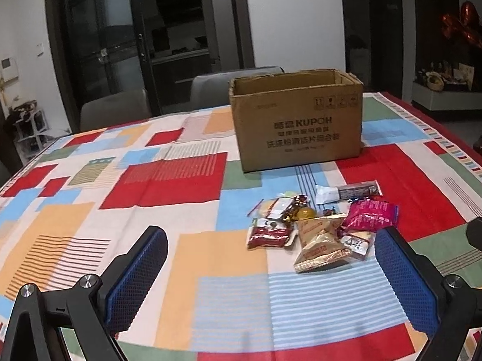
If this photo were mirrored side-to-side, on which side of centre would the long silver-and-white bar seen at (346, 193) be: right or left?
Answer:
Left.
Looking from the camera, on which side of the dark red packet seen at (268, 233) would you fail to find the long silver-and-white bar seen at (346, 193), right or left?
Answer:
Left.
Which one could be packed into the other's tight-fitting case, the dark red packet seen at (268, 233) or the open cardboard box seen at (297, 121)?
Answer:
The dark red packet.
Which of the dark red packet seen at (268, 233) or the open cardboard box seen at (297, 121) would be the wrong answer to 'which is smaller in real life?'
Answer:
The open cardboard box.
From the camera's view, the dark red packet seen at (268, 233) is not on which side of the pink packet seen at (371, 216): right or left?
Answer:
Right.
If this photo were flipped top-to-bottom, on which side would the tan packet seen at (321, 243) appear, left or right?
Answer:
Right.
